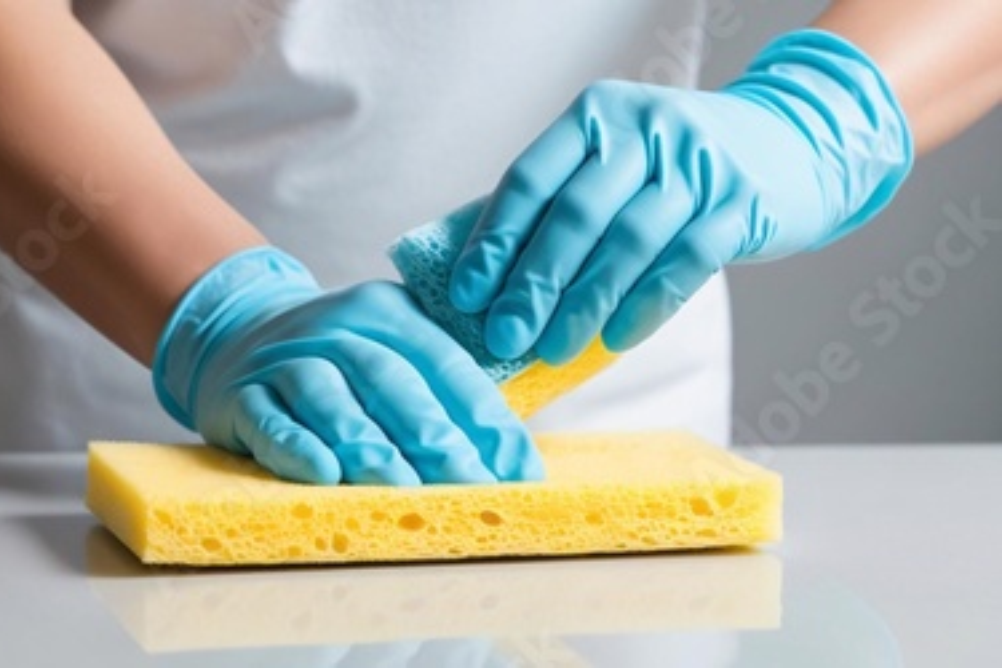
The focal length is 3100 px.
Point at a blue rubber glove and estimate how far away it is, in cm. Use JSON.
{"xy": [680, 196], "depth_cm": 136.9}
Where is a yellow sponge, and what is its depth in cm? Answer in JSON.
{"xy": [436, 519], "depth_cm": 127.7}
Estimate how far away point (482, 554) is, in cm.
128.5
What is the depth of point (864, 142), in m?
1.465
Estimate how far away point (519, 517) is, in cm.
128.1
